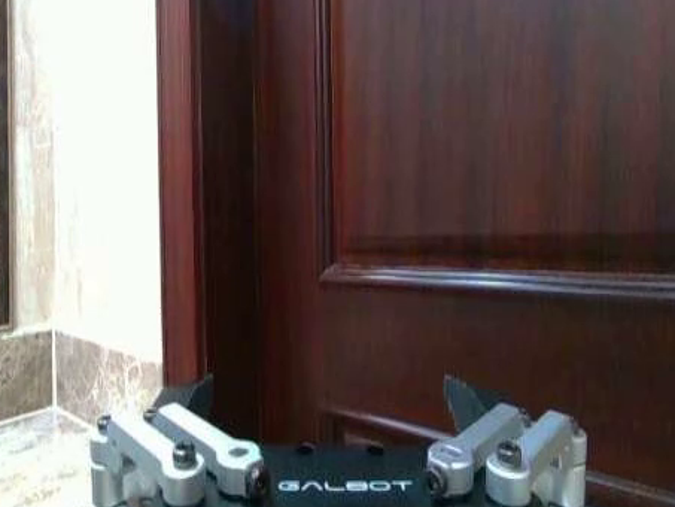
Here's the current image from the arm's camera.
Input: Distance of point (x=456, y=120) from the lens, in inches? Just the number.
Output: 20.9
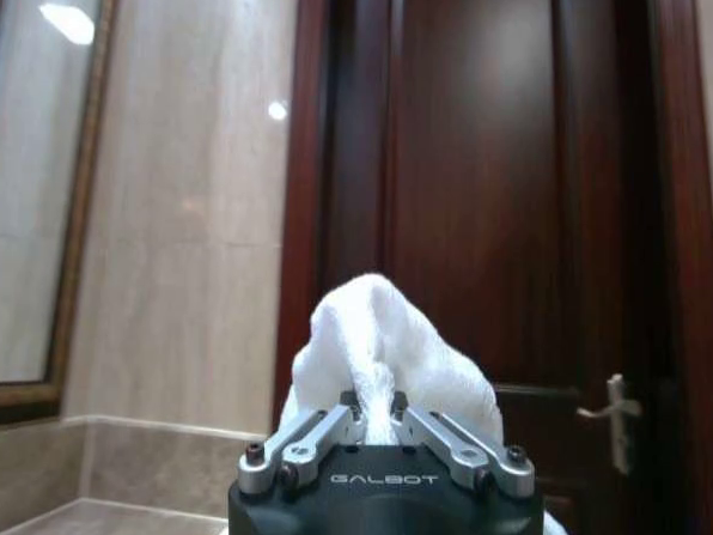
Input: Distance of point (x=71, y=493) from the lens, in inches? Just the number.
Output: 28.7
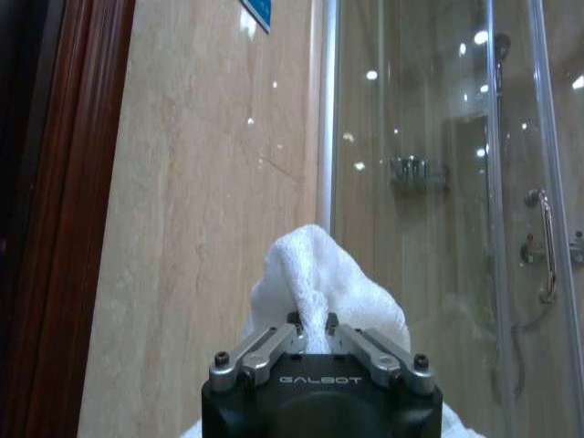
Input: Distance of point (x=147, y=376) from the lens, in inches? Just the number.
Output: 15.8
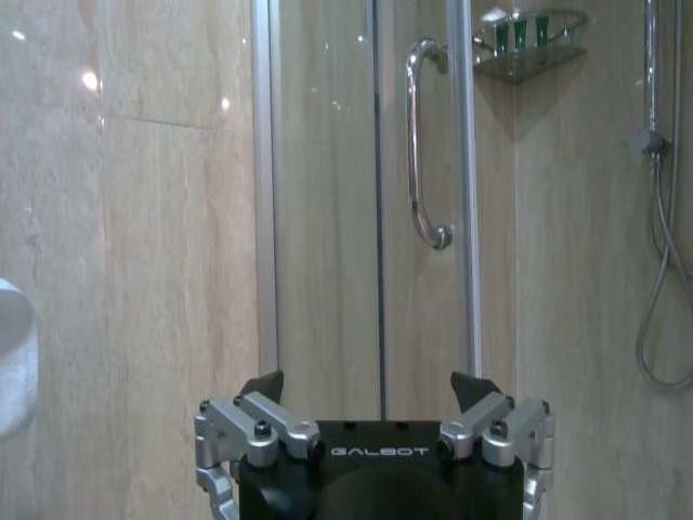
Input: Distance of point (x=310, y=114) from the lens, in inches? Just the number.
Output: 22.8
